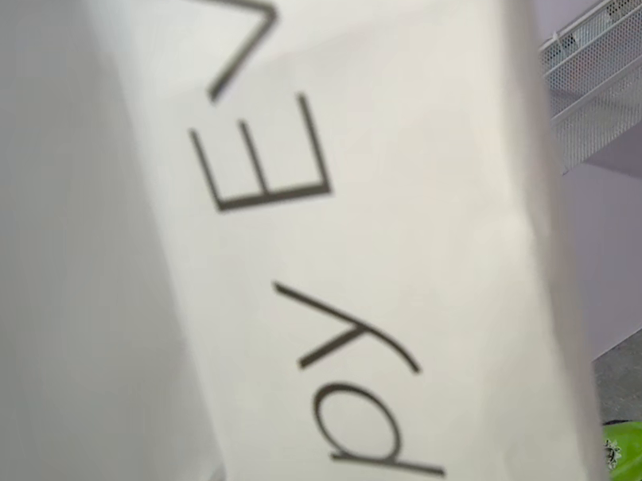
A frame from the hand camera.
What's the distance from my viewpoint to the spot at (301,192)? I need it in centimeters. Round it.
~8 centimeters
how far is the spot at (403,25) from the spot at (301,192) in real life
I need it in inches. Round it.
~1 inch
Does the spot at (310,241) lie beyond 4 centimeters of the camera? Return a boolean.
true
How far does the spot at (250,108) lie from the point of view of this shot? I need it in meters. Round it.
~0.08 meters
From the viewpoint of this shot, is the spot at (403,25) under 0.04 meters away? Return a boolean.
false
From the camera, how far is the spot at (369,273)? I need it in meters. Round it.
~0.08 meters
